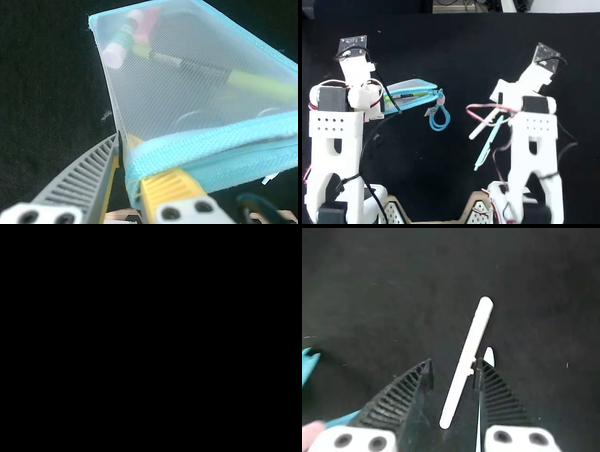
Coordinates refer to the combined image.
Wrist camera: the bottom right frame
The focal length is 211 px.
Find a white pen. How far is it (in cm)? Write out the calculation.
Position in the image: (469, 359)
Endpoints: (445, 429), (488, 298)
Size in the image = sqrt((488 - 445)^2 + (429 - 298)^2) = 138 px
Real size: about 15.1 cm
Distance from the camera = focal length * real size / size in the image = 211 * 15.1 / 138 = 23.1 cm
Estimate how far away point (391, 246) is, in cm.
25.9
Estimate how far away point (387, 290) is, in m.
0.261
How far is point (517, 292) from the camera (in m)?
0.218
